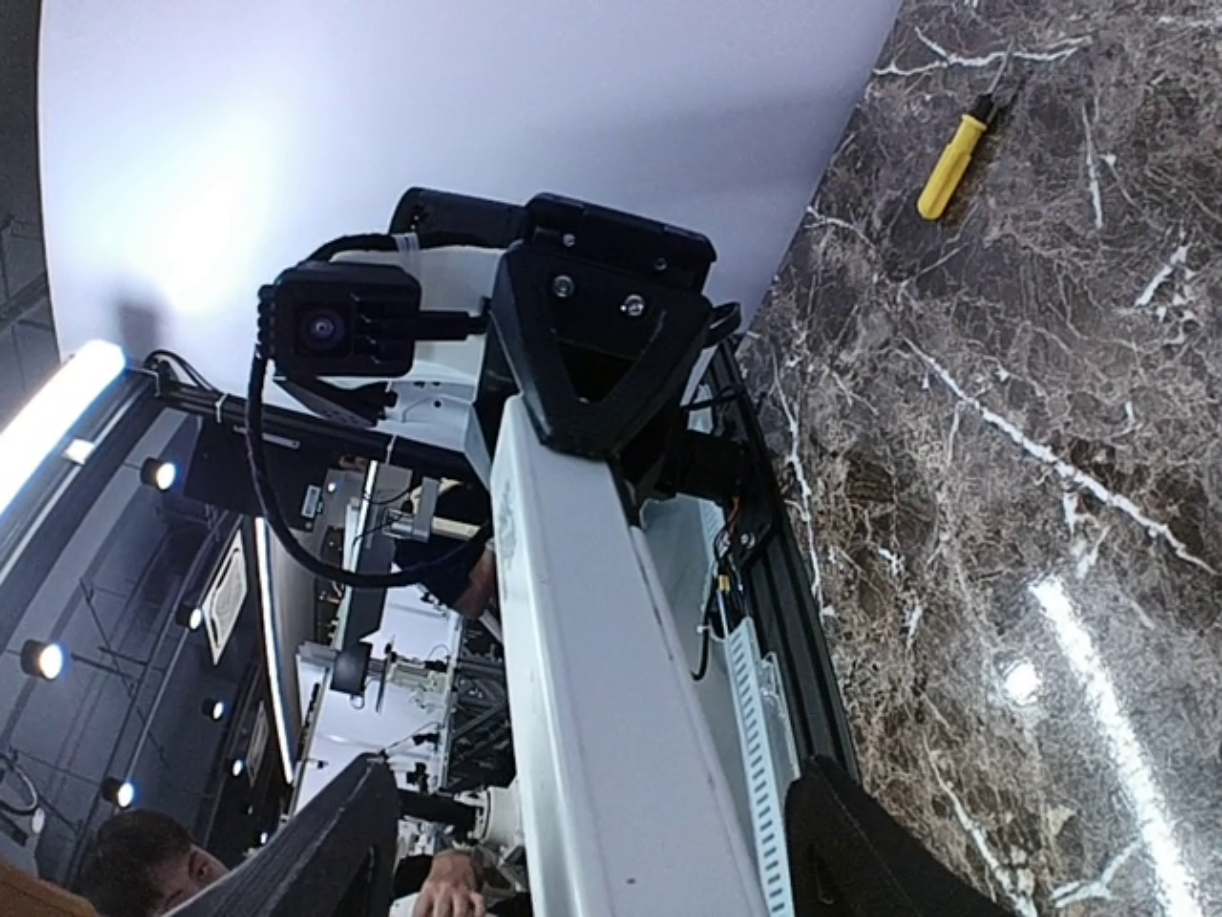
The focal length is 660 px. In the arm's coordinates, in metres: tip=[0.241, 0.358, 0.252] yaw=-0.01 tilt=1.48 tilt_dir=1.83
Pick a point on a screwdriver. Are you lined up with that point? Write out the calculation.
Screwdriver: at (948, 172)
Where the gripper would land if lowered straight down: (594, 792)
Error right in the image ≈ 0.077 m
Error up in the image ≈ 0.376 m
Image right, in the arm's axes = (cos(yaw), sin(yaw)) = (cos(-0.01), sin(-0.01)) = (1.000, -0.010)
Image up, in the arm's axes = (-sin(yaw), cos(yaw)) = (0.010, 1.000)
Move = error right * image right + error up * image up = 0.077 * (1.000, -0.010) + 0.376 * (0.010, 1.000) = (0.081, 0.375) m
Goal = tip + move = (0.241, 0.358) + (0.081, 0.375) = (0.322, 0.733) m
Distance to move = sqrt(0.081^2 + 0.375^2) = 0.384 m
Lined up (within 0.02 m)? 0.384 >= 0.02, so no
